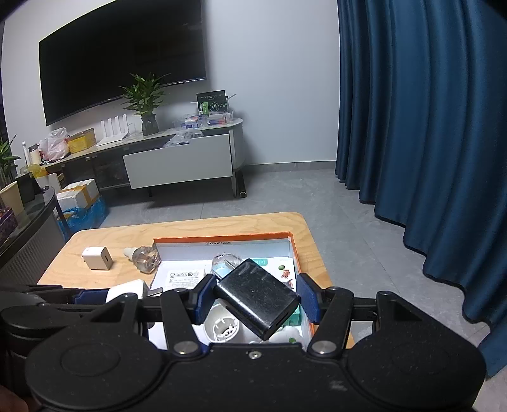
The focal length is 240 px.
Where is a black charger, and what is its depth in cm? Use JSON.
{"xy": [261, 302], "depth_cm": 10.8}
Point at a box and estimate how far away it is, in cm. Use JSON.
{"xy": [81, 140], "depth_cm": 122.3}
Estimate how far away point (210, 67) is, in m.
1.29
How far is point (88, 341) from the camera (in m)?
0.05
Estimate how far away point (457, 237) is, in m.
0.61
